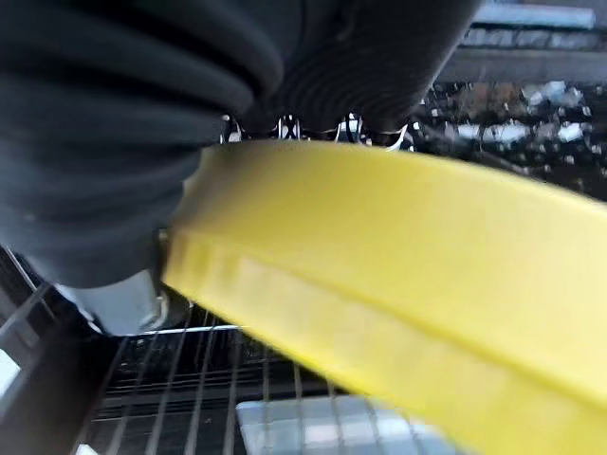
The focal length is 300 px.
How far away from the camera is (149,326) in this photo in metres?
0.09

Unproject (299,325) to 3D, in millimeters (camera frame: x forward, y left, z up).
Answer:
(68, -2, -19)

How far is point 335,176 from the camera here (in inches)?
2.77

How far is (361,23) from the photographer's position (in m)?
0.05

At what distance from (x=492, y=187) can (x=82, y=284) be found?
9.3 cm

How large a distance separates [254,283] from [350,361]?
27 mm

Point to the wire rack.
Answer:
[191, 397]

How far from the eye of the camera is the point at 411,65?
6.8 cm

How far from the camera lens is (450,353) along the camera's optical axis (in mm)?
54

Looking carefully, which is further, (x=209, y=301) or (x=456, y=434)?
(x=209, y=301)

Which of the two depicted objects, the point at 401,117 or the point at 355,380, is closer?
the point at 355,380

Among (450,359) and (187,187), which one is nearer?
(450,359)

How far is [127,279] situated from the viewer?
74mm

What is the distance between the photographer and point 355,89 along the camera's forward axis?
0.08 meters

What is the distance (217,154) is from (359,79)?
3.9 cm

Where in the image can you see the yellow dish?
(398,256)

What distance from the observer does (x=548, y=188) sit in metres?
0.06

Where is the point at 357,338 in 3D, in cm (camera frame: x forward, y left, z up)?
(6.2, -1.4, -2.0)
